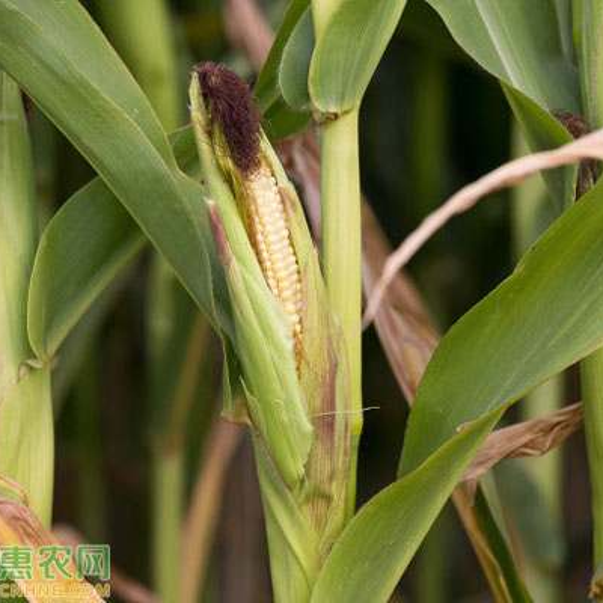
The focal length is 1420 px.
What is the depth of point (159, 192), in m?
0.733
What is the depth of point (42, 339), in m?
0.784
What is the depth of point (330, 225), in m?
0.728
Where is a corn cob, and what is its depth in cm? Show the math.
Location: (254, 187)
Edge pixels: (214, 64), (296, 356)
Apparent size = sqrt((296 - 214)^2 + (356 - 64)^2) = 303 px
Actual size ≈ 15.0 cm
Depth = focal length * actual size / apparent size = 1420 * 15.0 / 303 = 70.3 cm
